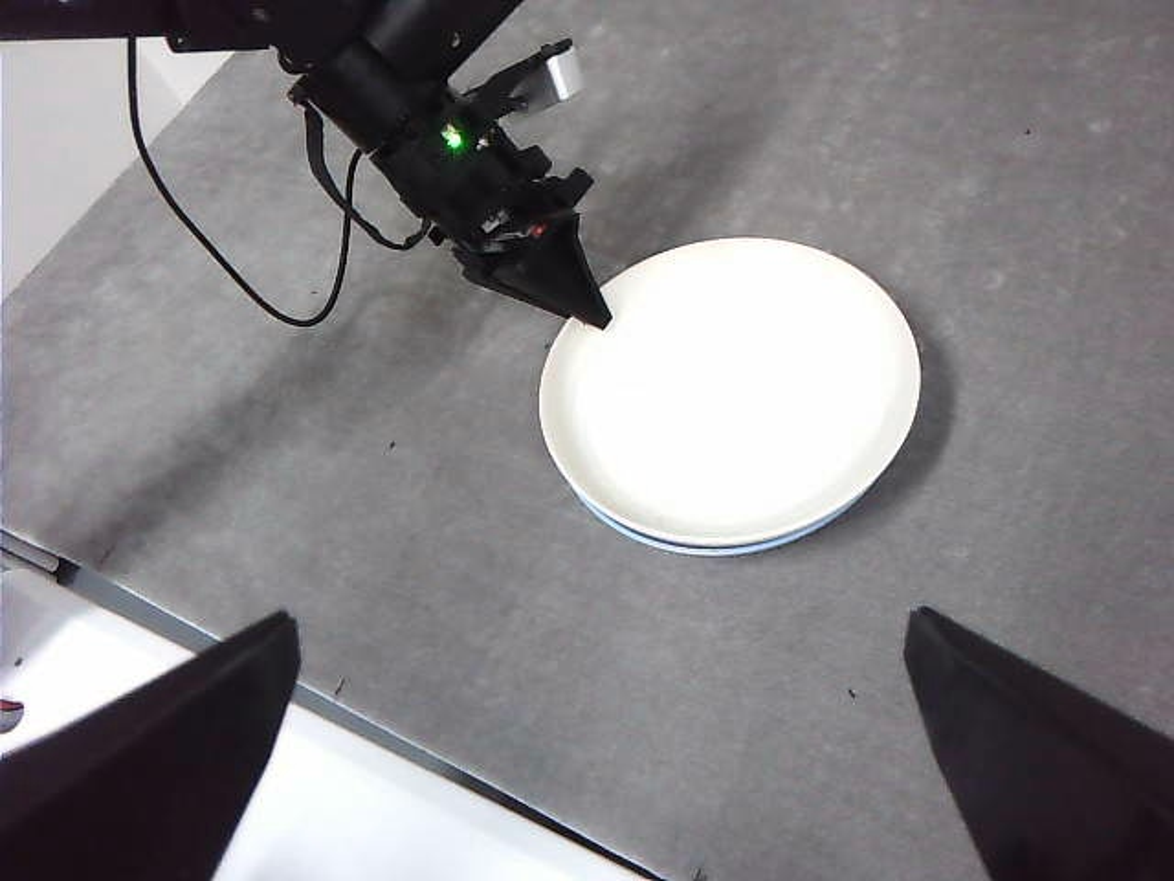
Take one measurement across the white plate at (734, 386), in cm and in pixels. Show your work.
True span ≈ 21.4 cm
Edges: (540, 392), (918, 392)
Apparent span = 918 − 540 = 378 px
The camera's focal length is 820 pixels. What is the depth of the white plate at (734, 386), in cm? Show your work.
Depth = focal length × true span ÷ apparent span = 820 × 21.4 ÷ 378 = 46.4 cm
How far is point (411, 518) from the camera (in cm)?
51.0
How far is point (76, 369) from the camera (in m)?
0.672
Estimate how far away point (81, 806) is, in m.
0.079
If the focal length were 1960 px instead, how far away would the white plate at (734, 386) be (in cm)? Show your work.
Depth = focal length × true span ÷ apparent span = 1960 × 21.4 ÷ 378 = 111.0 cm
